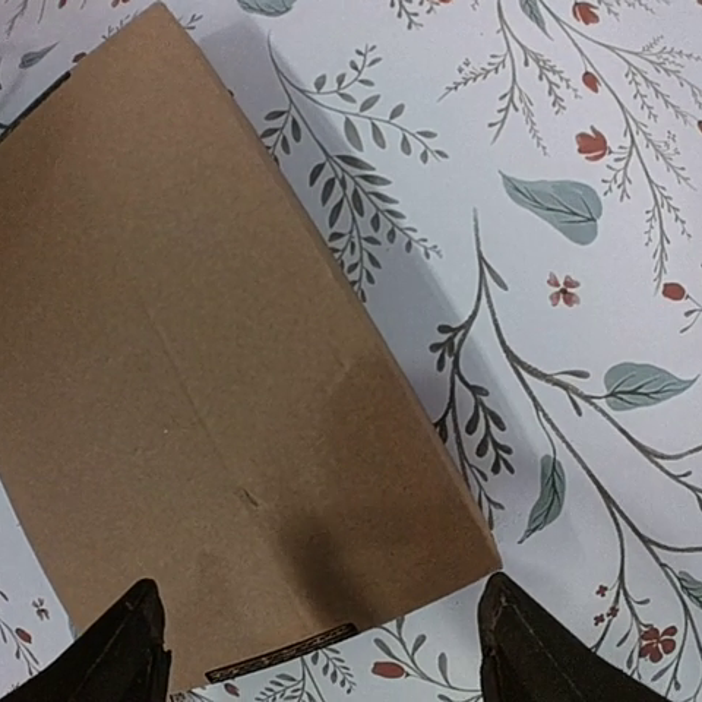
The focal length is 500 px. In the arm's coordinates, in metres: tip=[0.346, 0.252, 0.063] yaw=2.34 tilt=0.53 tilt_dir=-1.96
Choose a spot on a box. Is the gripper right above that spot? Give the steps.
Box: pixel (206, 427)
Going straight down, the gripper lands at: (341, 567)
Offset right in the image ≈ -0.035 m
Offset up in the image ≈ 0.035 m
Image right, in the arm's axes = (cos(yaw), sin(yaw)) = (cos(2.34), sin(2.34)) = (-0.696, 0.718)
Image up, in the arm's axes = (-sin(yaw), cos(yaw)) = (-0.718, -0.696)
Move = offset right × image right + offset up × image up = -0.035 × (-0.696, 0.718) + 0.035 × (-0.718, -0.696) = (-0.001, -0.049) m
Goal = tip + move = (0.346, 0.252) + (-0.001, -0.049) = (0.345, 0.203) m
Distance to move = √((-0.001)² + (-0.049)²) = 0.049 m
Lined up (within 0.02 m)? 0.049 ≥ 0.02, so no
